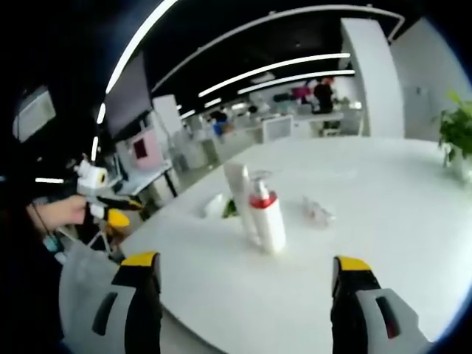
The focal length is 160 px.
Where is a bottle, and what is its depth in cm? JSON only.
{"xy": [266, 212], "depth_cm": 24.4}
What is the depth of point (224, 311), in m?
0.20
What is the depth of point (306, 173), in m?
0.57
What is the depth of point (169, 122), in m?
3.99
